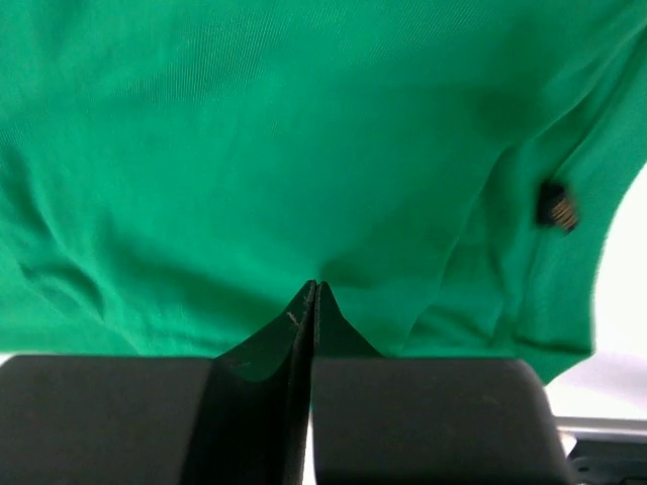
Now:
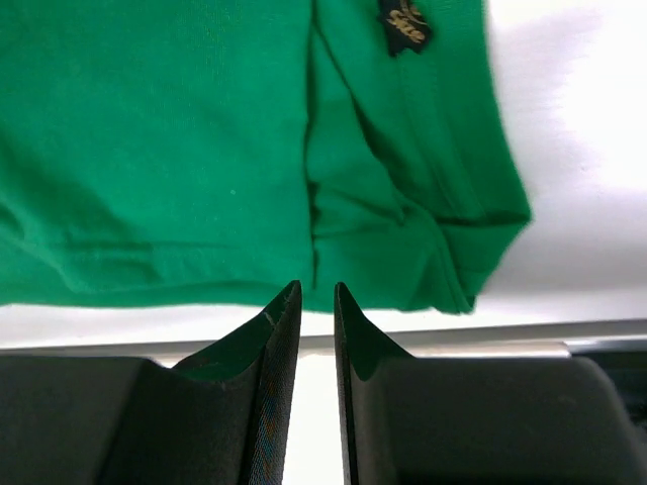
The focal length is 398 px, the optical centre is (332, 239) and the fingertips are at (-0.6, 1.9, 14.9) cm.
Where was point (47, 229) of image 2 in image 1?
[128, 309]
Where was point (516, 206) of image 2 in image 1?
[582, 340]
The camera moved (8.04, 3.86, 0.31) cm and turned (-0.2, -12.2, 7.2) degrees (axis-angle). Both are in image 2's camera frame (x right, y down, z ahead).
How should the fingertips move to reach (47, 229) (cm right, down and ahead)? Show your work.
In image 1: (128, 309)
Lens distortion: small
Without the rotation = (128, 309) rotated by (0.2, 12.2, -7.2) degrees = (235, 320)
Disparity in x = 235 - 47 = 188 px
Pixels from centre = 235 - 332 = -97 px
Depth = (focal length × move right - pixels from centre × move ahead) / disparity = (398 × 8.04 - (-97) × 0.31) / 188 = (3199.92 - (-30.07)) / 188 = 3229.99 / 188 = 17.2 cm
Right of the camera ≈ -12.5 cm
Down from the camera ≈ -0.4 cm
Offset = (right, down, depth) - fingertips = (-12.5, -0.4, 17.2) - (-0.6, 1.9, 14.9) = (-11.9, -2.3, 2.3) cm
Between the fingers? no
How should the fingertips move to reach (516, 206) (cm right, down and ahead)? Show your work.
In image 1: (582, 340)
Lens distortion: small
Without the rotation = (582, 340) rotated by (0.2, 12.2, -7.2) degrees = (734, 313)
Disparity in x = 734 - 516 = 218 px
Pixels from centre = 734 - 332 = 402 px
Depth = (focal length × move right - pixels from centre × move ahead) / disparity = (398 × 8.04 - 402 × 0.31) / 218 = (3199.92 - 124.62) / 218 = 3075.3 / 218 = 14.1 cm
Right of the camera = (x - centre x) × depth / focal length = (516 - 332) × 14.1 / 398 = 6.5 cm
Down from the camera = (y - centre y) × depth / focal length = (206 - 239) × 14.1 / 398 = -1.2 cm
Offset = (right, down, depth) - fingertips = (6.5, -1.2, 14.1) - (-0.6, 1.9, 14.9) = (7.1, -3.1, -0.8) cm
Between the fingers? no
